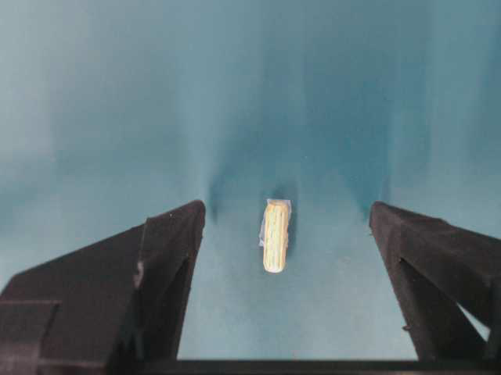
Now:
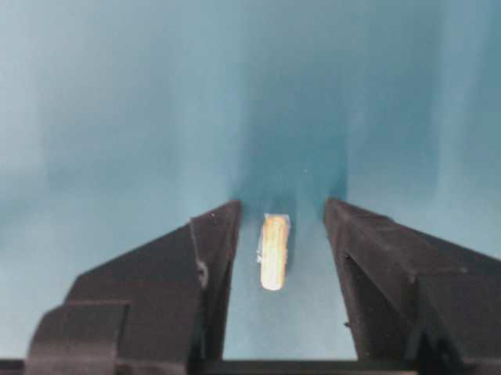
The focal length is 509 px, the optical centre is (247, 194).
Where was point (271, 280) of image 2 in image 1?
[272, 263]
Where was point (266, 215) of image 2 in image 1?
[268, 200]
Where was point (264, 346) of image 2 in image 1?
[266, 327]
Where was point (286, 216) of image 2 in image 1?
[288, 202]
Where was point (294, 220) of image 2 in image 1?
[296, 205]
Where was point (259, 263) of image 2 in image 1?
[261, 247]
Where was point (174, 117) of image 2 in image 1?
[176, 103]
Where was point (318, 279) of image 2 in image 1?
[319, 261]
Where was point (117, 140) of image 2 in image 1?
[119, 126]
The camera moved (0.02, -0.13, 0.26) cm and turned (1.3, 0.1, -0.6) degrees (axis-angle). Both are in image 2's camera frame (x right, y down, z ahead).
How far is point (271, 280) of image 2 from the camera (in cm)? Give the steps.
Match in image 1: (272, 263)
Lens distortion: small
Corrected for the turn = (272, 263) rotated by (-1.3, -0.1, 0.6) degrees = (270, 275)
Disparity in y = 275 - 280 = -5 px, too small to triangulate
Depth by eye ~ 14.6 cm
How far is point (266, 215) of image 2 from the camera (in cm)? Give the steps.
Match in image 1: (268, 200)
Lens distortion: small
Corrected for the turn = (268, 200) rotated by (-1.3, -0.1, 0.6) degrees = (267, 212)
Disparity in y = 212 - 215 = -3 px, too small to triangulate
Depth by eye ~ 15.0 cm
